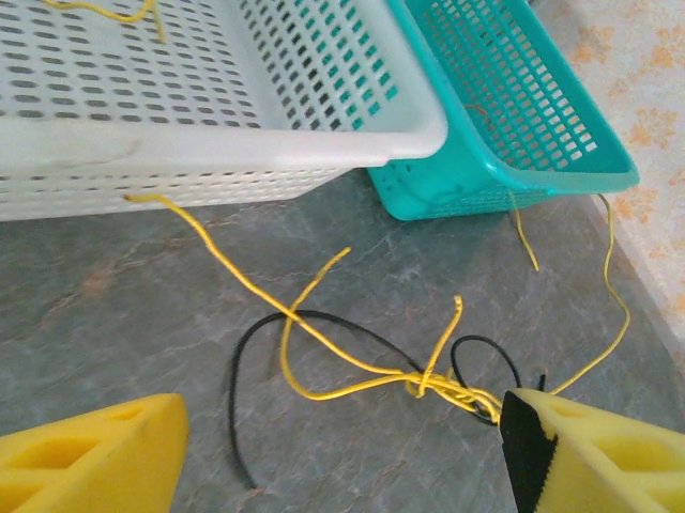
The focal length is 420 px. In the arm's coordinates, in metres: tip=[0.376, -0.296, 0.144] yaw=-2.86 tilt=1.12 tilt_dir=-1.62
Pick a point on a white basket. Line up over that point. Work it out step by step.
White basket: at (264, 98)
Where the gripper would land: (186, 467)
Offset right in the picture ≈ 0.004 m
Offset up in the picture ≈ 0.237 m
Picture right, in the arm's axes = (cos(yaw), sin(yaw)) = (cos(-2.86), sin(-2.86)) = (-0.961, -0.278)
Picture up, in the arm's axes = (-sin(yaw), cos(yaw)) = (0.278, -0.961)
Move = offset right · picture right + offset up · picture up = 0.004 · (-0.961, -0.278) + 0.237 · (0.278, -0.961) = (0.062, -0.229) m
New position = tip + move = (0.376, -0.296) + (0.062, -0.229) = (0.438, -0.525) m
Distance to move = √(0.062² + (-0.229)²) = 0.237 m
Lined up to begin with (within 0.02 m)? 0.237 ≥ 0.02, so no
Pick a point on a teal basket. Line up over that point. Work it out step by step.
Teal basket: at (531, 139)
Where the gripper would land: (186, 467)
Offset right in the picture ≈ 0.271 m
Offset up in the picture ≈ 0.311 m
Picture right, in the arm's axes = (cos(yaw), sin(yaw)) = (cos(-2.86), sin(-2.86)) = (-0.961, -0.278)
Picture up, in the arm's axes = (-sin(yaw), cos(yaw)) = (0.278, -0.961)
Move = offset right · picture right + offset up · picture up = 0.271 · (-0.961, -0.278) + 0.311 · (0.278, -0.961) = (-0.174, -0.374) m
New position = tip + move = (0.376, -0.296) + (-0.174, -0.374) = (0.202, -0.670) m
Distance to move = √((-0.174)² + (-0.374)²) = 0.412 m
Lined up to begin with (within 0.02 m)? 0.412 ≥ 0.02, so no
